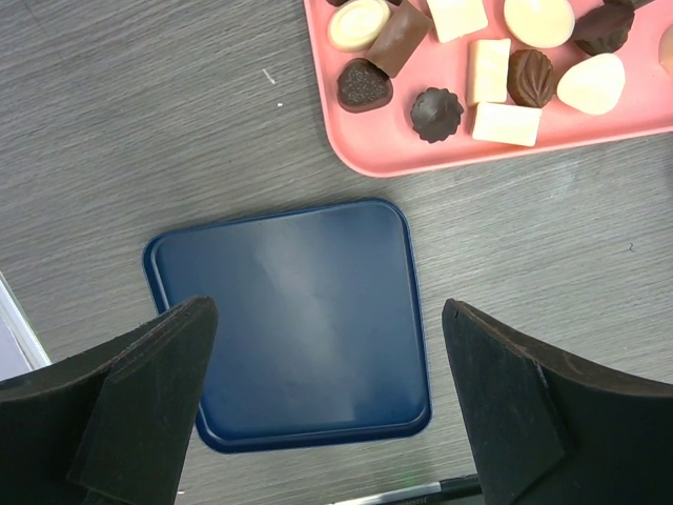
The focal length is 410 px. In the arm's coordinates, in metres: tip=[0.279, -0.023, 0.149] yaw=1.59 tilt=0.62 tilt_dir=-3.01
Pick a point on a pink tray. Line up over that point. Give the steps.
Pink tray: pixel (376, 142)
Spot straight below the gripper: (346, 230)
Offset right in the image ≈ 0.019 m
Offset up in the image ≈ 0.058 m
Image right, in the arm's axes = (cos(yaw), sin(yaw)) = (cos(1.59), sin(1.59)) = (-0.019, 1.000)
Image up, in the arm's axes = (-sin(yaw), cos(yaw)) = (-1.000, -0.019)
Move = offset right × image right + offset up × image up = 0.019 × (-0.019, 1.000) + 0.058 × (-1.000, -0.019) = (-0.058, 0.018) m
Goal = tip + move = (0.279, -0.023) + (-0.058, 0.018) = (0.221, -0.005) m
Distance to move = √((-0.058)² + 0.018²) = 0.061 m
Lined up before the move (within 0.02 m)? 0.061 ≥ 0.02, so no
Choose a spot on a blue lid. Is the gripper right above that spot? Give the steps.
Blue lid: pixel (319, 358)
Spot straight below the gripper: (346, 230)
Offset right in the image ≈ -0.020 m
Offset up in the image ≈ -0.099 m
Image right, in the arm's axes = (cos(yaw), sin(yaw)) = (cos(1.59), sin(1.59)) = (-0.019, 1.000)
Image up, in the arm's axes = (-sin(yaw), cos(yaw)) = (-1.000, -0.019)
Move = offset right × image right + offset up × image up = -0.020 × (-0.019, 1.000) + (-0.099) × (-1.000, -0.019) = (0.099, -0.018) m
Goal = tip + move = (0.279, -0.023) + (0.099, -0.018) = (0.378, -0.041) m
Distance to move = √(0.099² + (-0.018)²) = 0.101 m
Lined up (within 0.02 m)? 0.101 ≥ 0.02, so no
